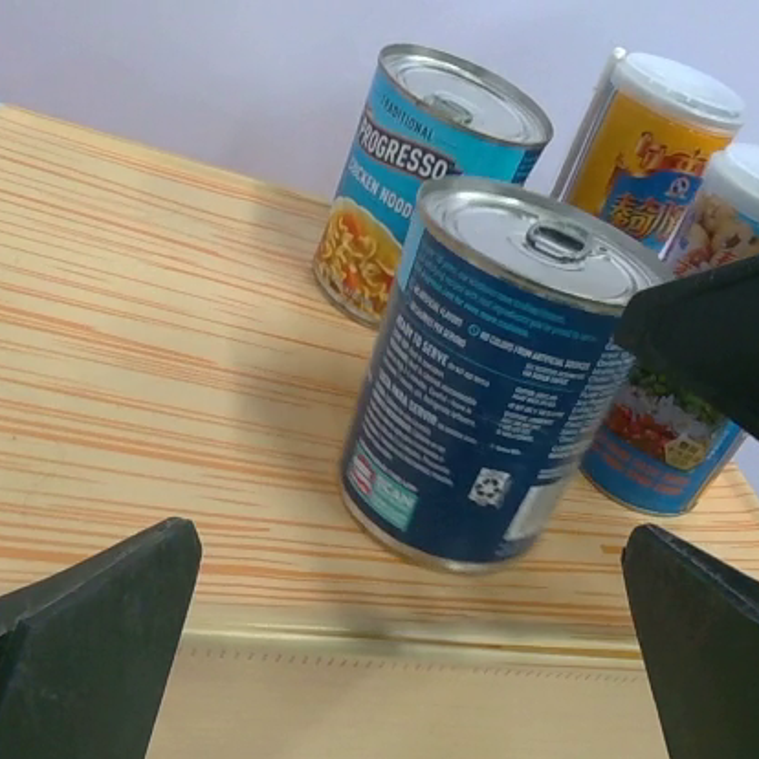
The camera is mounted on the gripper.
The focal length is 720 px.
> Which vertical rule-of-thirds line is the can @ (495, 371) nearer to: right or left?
right
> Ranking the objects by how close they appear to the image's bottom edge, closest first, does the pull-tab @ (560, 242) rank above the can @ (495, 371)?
no
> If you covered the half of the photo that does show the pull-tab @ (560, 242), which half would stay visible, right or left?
left
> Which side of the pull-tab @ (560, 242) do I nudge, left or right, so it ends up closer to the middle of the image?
right
